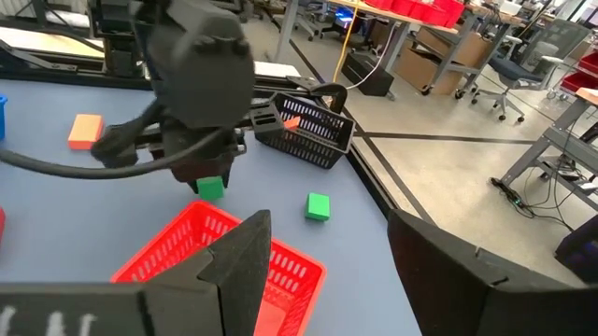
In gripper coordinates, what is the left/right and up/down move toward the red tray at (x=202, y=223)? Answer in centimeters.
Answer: 11.3 centimeters to the left, then 10.8 centimeters down
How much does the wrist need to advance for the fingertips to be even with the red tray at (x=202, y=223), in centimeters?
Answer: ~17.9 centimeters
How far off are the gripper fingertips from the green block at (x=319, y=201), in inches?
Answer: ~11.7 inches
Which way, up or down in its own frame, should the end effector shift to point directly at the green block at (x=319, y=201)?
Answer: down
